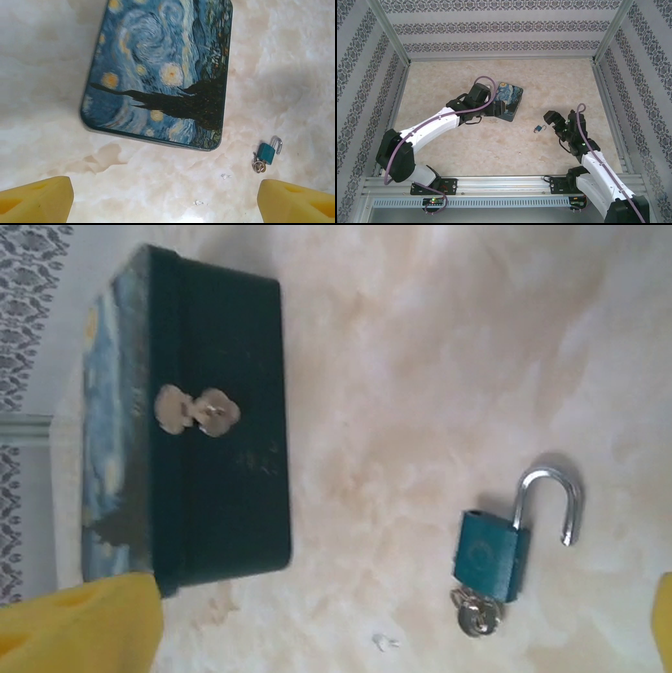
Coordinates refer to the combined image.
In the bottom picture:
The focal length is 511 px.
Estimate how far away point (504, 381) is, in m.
0.182
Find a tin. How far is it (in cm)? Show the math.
Location: (198, 441)
Edge pixels: (186, 259), (186, 585)
Apparent size = 585 - 259 = 326 px
Actual size ≈ 16.1 cm
Distance from the camera = focal length · actual size / apparent size = 511 · 16.1 / 326 = 25.2 cm
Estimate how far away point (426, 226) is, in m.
0.214
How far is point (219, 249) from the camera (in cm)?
36.7
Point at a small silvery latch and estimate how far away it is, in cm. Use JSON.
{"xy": [198, 411], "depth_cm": 24.9}
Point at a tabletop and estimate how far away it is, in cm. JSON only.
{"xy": [417, 246], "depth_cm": 21.8}
